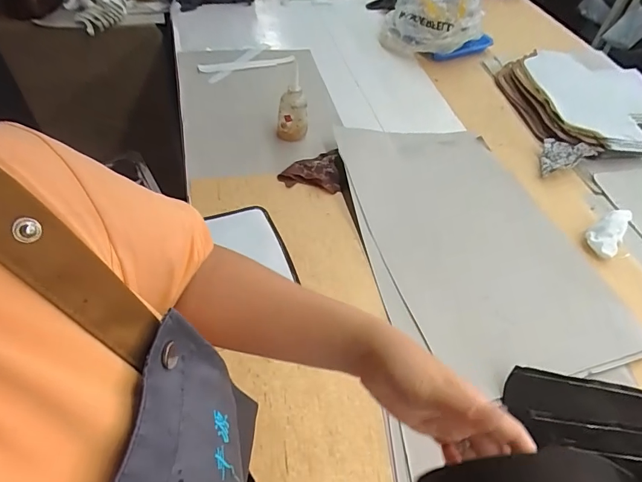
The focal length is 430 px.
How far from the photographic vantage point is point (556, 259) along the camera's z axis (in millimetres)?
807

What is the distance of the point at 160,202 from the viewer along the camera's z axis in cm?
31.0

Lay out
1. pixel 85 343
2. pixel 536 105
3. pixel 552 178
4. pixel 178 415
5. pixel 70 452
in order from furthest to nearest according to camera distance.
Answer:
pixel 536 105 → pixel 552 178 → pixel 178 415 → pixel 85 343 → pixel 70 452

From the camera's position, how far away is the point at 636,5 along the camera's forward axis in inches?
72.11

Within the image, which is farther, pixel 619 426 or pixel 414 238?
pixel 414 238

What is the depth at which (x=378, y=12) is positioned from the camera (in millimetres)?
1311

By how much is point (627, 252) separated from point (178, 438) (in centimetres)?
82.6

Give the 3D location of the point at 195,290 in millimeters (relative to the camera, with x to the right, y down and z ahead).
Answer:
(-101, 40, 345)

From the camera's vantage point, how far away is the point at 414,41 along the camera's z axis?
3.673ft

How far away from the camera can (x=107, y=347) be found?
0.209m

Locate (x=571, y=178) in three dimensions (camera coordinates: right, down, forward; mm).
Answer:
(520, -129, 884)

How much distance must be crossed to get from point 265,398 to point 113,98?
4.042 feet

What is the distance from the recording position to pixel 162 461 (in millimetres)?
203

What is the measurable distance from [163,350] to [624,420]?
60.2 cm

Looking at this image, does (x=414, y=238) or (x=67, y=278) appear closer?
(x=67, y=278)

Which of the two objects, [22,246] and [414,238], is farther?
[414,238]

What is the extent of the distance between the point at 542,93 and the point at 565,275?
1.529 feet

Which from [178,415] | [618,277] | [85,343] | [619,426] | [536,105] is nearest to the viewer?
[85,343]

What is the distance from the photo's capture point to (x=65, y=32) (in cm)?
128.4

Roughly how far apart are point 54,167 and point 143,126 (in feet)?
4.421

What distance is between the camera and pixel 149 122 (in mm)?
1421

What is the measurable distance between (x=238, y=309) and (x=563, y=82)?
115.2cm

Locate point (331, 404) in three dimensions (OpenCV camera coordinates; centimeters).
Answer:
(1.5, 22.4, 58.6)
